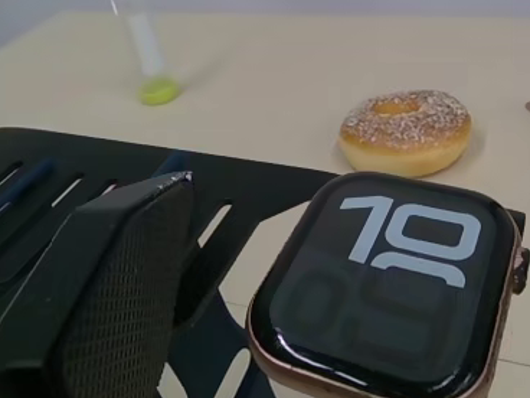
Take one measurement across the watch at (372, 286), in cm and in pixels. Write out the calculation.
Actual size ≈ 4.0 cm
Edges: (279, 255), (501, 330)
Apparent size = sqrt((501 - 279)^2 + (330 - 255)^2) = 234 px
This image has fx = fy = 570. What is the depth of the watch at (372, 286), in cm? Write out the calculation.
Depth = focal length * actual size / apparent size = 570 * 4.0 / 234 = 9.7 cm
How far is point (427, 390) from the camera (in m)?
0.081
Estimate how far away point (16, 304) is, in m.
0.061
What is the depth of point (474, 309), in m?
0.089
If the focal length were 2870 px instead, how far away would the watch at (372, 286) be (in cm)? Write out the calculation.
Depth = focal length * actual size / apparent size = 2870 * 4.0 / 234 = 49.1 cm
